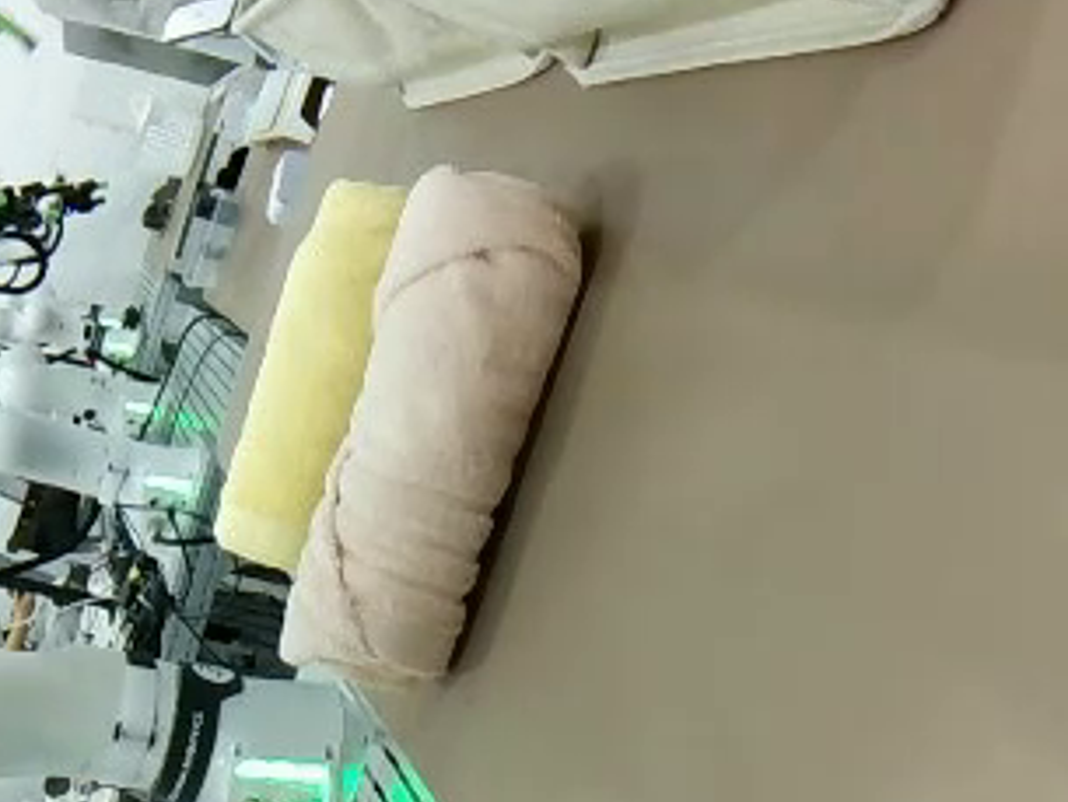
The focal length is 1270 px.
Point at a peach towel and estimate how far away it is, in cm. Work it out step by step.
Pixel: (446, 418)
Edges: (356, 406), (521, 455)
Apparent size = sqrt((521 - 356)**2 + (455 - 406)**2) = 172 px
Actual size ~ 7.0 cm
Distance from the camera = focal length * actual size / apparent size = 1270 * 7.0 / 172 = 51.7 cm
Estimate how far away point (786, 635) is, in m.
0.340
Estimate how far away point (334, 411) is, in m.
0.650
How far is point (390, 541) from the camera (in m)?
0.496
